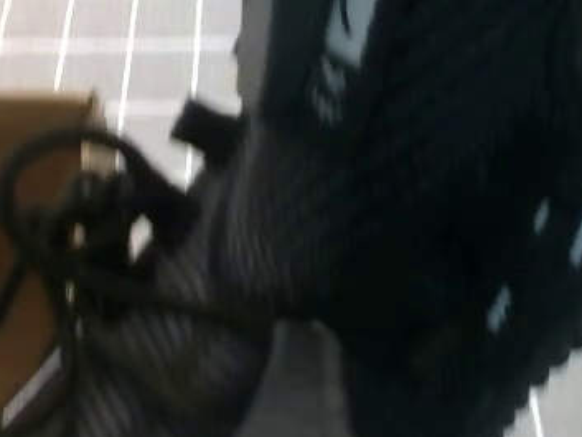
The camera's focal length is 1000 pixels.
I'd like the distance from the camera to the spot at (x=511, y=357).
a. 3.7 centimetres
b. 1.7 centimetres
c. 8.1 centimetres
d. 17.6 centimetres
d. 17.6 centimetres
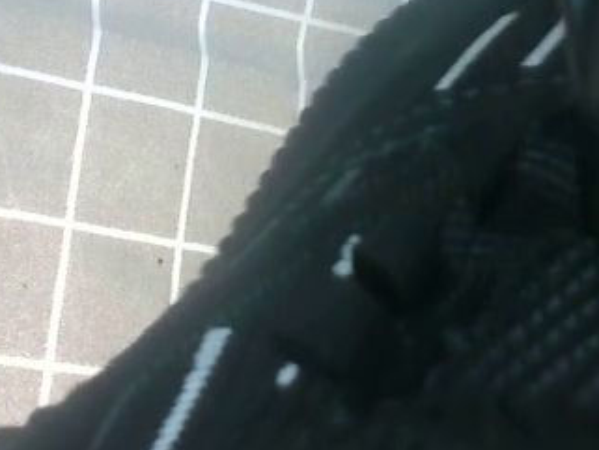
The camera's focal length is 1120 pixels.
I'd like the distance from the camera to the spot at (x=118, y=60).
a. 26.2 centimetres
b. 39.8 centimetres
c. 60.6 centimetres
b. 39.8 centimetres
